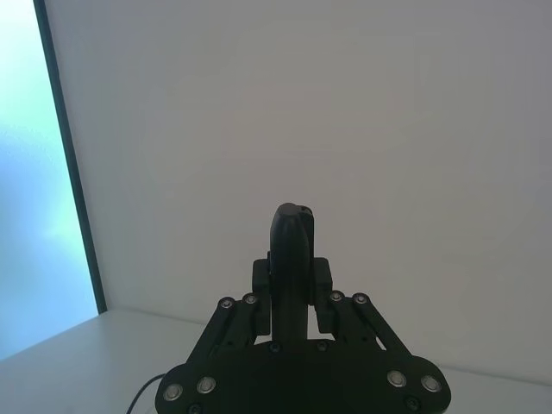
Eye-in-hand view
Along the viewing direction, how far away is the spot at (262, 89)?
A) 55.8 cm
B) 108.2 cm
A)

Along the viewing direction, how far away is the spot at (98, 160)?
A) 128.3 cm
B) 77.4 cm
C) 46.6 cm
B)

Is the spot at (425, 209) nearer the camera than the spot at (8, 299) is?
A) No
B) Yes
B)

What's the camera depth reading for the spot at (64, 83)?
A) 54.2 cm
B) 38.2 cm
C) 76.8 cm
C)

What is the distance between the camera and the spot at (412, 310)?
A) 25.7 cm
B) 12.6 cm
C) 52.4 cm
C)

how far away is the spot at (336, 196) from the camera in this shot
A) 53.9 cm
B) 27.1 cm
A)

